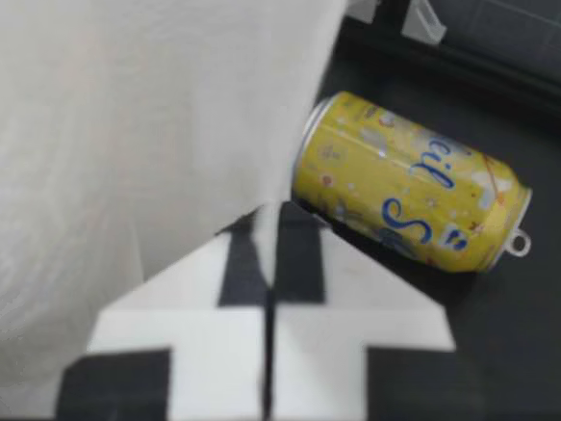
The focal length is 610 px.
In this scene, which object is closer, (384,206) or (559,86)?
(384,206)

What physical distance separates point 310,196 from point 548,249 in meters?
0.152

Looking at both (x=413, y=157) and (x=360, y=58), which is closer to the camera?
(x=413, y=157)

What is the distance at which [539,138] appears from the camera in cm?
44.7

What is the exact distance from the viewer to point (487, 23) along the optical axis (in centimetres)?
49.9

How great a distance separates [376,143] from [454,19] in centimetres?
23.4

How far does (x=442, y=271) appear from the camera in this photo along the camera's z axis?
358mm

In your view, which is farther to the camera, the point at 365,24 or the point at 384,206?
the point at 365,24

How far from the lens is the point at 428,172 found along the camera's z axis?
0.322m

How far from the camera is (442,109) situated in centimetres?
45.8

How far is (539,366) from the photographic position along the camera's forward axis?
32.4 cm

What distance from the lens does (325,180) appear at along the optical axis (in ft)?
1.128

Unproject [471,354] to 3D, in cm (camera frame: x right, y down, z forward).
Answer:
(10.1, 7.6, 32.4)

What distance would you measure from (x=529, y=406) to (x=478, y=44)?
306 millimetres

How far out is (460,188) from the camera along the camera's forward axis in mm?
318

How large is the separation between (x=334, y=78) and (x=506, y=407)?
0.878 ft

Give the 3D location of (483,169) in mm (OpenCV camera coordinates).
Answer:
(107, -22, 324)

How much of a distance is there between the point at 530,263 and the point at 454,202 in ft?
0.287

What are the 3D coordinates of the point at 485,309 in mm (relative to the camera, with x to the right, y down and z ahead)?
(115, 56, 344)

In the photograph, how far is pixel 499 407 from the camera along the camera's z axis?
307 mm

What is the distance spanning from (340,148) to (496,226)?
0.298 feet
